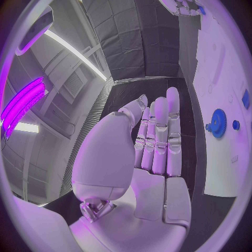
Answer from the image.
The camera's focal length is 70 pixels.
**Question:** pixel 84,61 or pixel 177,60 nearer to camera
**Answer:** pixel 177,60

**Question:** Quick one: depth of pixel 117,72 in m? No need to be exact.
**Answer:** 1.19

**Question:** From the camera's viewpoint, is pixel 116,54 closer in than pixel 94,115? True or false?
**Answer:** True

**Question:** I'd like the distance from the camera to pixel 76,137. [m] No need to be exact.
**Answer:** 1.10

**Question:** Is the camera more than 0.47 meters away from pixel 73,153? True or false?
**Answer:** True

